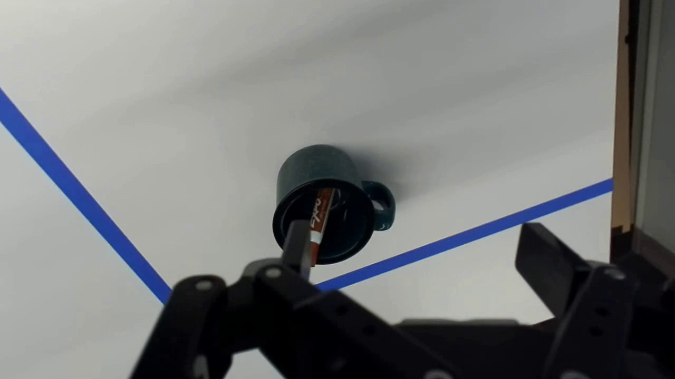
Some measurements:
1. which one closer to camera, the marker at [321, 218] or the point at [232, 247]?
marker at [321, 218]
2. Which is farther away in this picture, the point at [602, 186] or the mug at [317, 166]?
point at [602, 186]
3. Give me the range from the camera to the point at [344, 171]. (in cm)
38.4
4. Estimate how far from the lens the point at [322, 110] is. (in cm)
41.4
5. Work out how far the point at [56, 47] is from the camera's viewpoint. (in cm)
35.1
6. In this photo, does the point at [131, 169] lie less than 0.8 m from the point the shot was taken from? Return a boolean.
true
